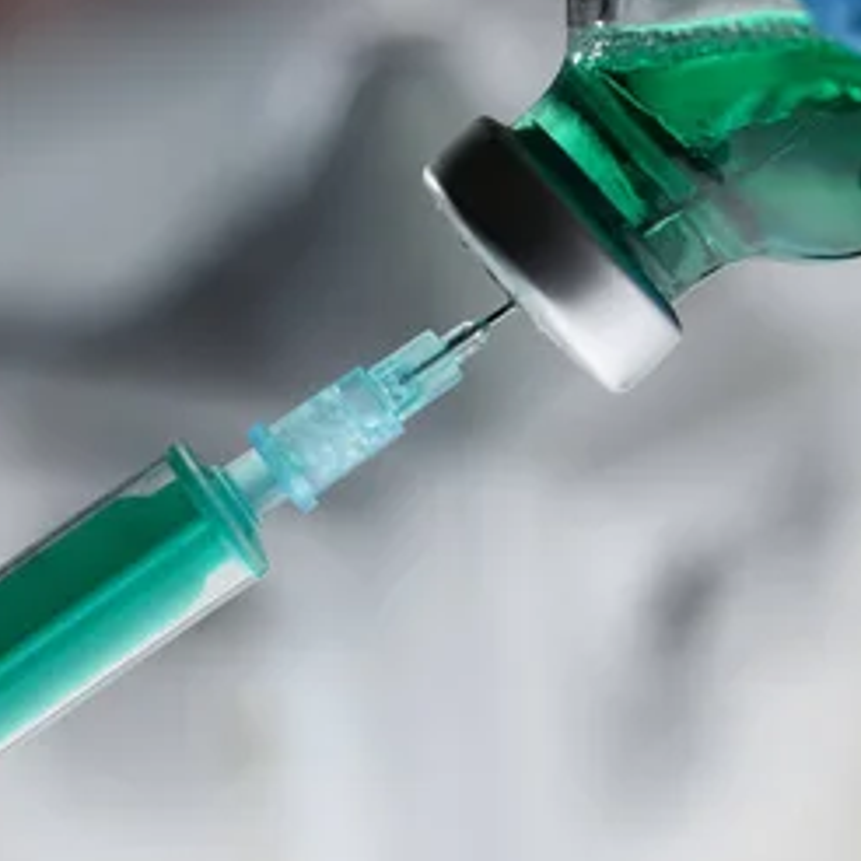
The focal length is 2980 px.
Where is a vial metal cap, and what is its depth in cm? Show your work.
Position in the image: (551, 257)
Endpoints: (449, 145), (652, 369)
Span in pixels = sqrt((652 - 449)**2 + (369 - 145)**2) = 302 px
True span ~ 1.9 cm
Depth = focal length * true span / span in pixels = 2980 * 1.9 / 302 = 18.7 cm
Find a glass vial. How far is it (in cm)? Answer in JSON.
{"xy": [708, 71], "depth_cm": 19.5}
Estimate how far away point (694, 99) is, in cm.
19.4
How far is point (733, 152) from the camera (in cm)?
19.4
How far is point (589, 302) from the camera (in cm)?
18.2
